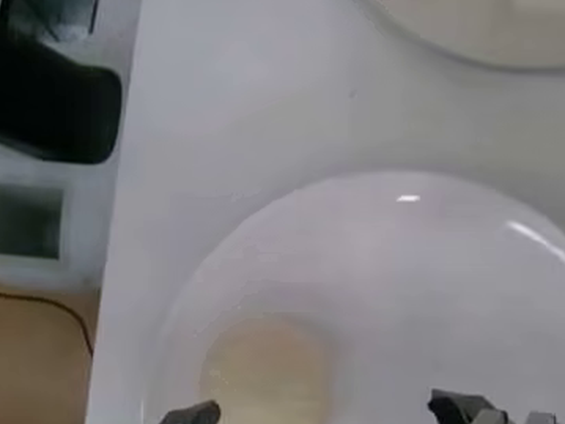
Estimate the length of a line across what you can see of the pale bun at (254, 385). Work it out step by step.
Real size: about 8.3 cm
Opposite edges: (200, 385), (331, 385)
Apparent size = 331 - 200 = 131 px
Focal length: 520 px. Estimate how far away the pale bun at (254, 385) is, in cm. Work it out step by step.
Depth = focal length * real size / apparent size = 520 * 8.3 / 131 = 32.9 cm
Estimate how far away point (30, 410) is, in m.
1.06
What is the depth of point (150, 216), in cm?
34.9
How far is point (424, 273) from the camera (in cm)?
33.5
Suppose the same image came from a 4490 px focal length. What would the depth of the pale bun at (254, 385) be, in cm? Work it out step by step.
Depth = focal length * real size / apparent size = 4490 * 8.3 / 131 = 284.5 cm
